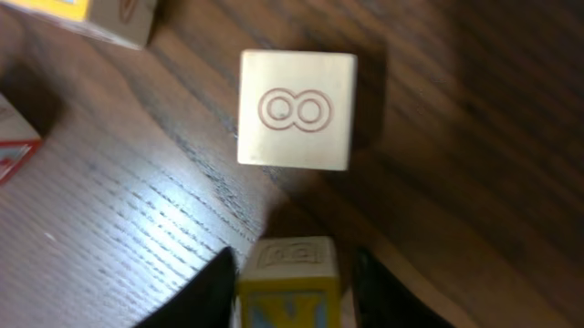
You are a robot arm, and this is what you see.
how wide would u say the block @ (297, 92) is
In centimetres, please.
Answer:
3.0 cm
